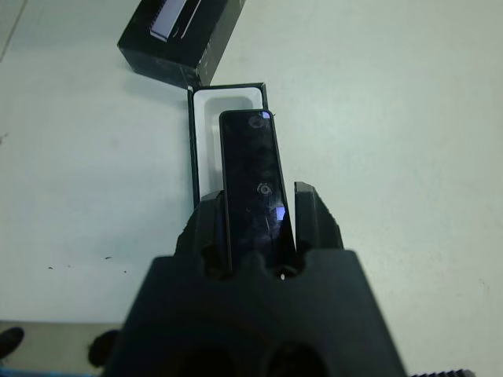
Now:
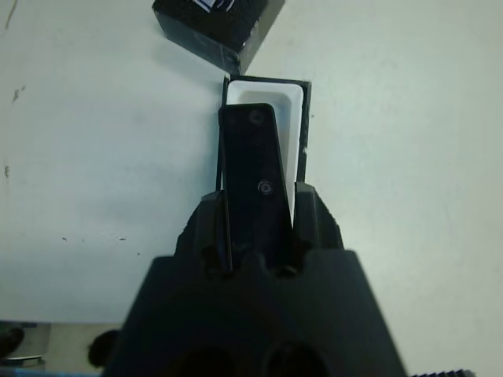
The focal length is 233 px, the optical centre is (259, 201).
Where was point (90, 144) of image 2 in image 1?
[71, 173]
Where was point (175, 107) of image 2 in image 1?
[148, 128]
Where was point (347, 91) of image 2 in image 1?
[300, 91]
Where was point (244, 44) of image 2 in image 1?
[200, 61]
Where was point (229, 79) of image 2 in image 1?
[192, 91]
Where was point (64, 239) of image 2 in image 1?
[50, 268]
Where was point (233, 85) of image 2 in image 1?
[197, 94]
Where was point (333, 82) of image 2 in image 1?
[286, 85]
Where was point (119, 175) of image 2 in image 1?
[101, 197]
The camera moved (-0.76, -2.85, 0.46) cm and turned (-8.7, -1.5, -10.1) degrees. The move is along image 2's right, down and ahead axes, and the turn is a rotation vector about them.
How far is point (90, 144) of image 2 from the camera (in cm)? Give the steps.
In image 1: (71, 173)
Lens distortion: small
Corrected for the turn = (71, 173) rotated by (8.7, 1.5, 10.1) degrees = (84, 104)
Disparity in y = 104 - 144 = -40 px
Pixels from centre = 104 - 201 = -97 px
Depth = (focal length × move down - pixels from centre × move ahead) / disparity = (233 × (-2.85) - (-97) × 0.46) / (-40) = (-664.05 - (-44.62)) / (-40) = -619.43 / (-40) = 15.5 cm
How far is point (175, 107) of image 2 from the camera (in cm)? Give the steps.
In image 1: (148, 128)
Lens distortion: small
Corrected for the turn = (148, 128) rotated by (8.7, 1.5, 10.1) degrees = (167, 69)
Disparity in y = 69 - 107 = -38 px
Pixels from centre = 69 - 201 = -132 px
Depth = (focal length × move down - pixels from centre × move ahead) / disparity = (233 × (-2.85) - (-132) × 0.46) / (-38) = (-664.05 - (-60.72)) / (-38) = -603.33 / (-38) = 15.9 cm
